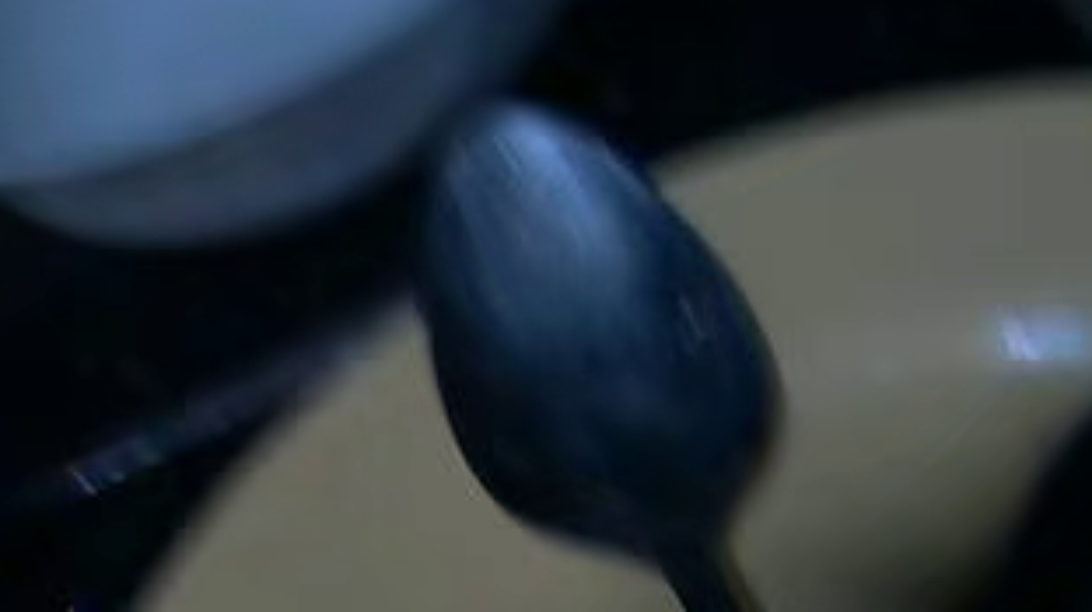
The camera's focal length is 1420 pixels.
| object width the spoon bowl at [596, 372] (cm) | 5 |
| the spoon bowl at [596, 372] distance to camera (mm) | 147 |
